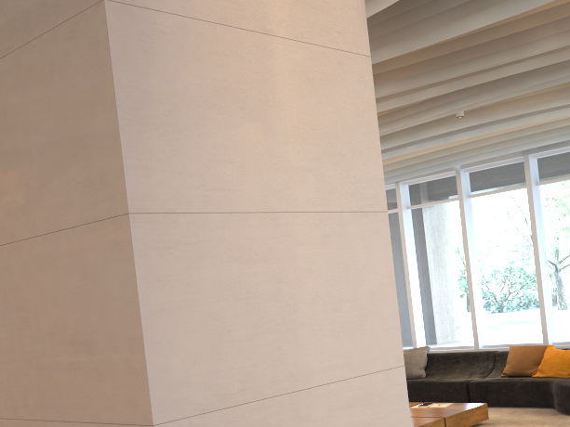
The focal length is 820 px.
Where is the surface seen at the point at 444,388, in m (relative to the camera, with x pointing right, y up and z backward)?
(1.91, -2.10, -9.72)

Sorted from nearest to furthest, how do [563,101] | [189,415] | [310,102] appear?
[189,415], [310,102], [563,101]

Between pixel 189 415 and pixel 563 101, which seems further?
pixel 563 101

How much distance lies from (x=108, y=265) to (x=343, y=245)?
960 millimetres

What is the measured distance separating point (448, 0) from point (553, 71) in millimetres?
2562

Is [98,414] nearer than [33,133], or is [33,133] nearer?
[98,414]

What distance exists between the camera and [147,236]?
97.1 inches

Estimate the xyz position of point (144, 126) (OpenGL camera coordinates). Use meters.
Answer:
(-0.42, 0.26, -2.52)

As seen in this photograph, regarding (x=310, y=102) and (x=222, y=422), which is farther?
(x=310, y=102)

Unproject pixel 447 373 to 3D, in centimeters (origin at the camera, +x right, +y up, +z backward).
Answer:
(208, -204, -1034)

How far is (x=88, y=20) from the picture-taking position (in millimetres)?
2548

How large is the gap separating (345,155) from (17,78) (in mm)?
1193

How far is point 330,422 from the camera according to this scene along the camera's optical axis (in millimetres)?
2907

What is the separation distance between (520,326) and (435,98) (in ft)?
20.5

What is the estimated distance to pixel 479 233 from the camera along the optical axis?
15.1 metres

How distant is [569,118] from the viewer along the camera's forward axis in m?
12.6

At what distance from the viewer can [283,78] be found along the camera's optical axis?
3.00 m

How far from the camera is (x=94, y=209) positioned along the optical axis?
2.55m

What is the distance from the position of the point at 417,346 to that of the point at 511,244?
276 cm

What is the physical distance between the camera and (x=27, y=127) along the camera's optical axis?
2815 millimetres

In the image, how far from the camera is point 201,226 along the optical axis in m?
2.62

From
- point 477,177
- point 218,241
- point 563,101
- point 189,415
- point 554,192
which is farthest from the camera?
point 477,177

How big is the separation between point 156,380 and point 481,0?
498cm
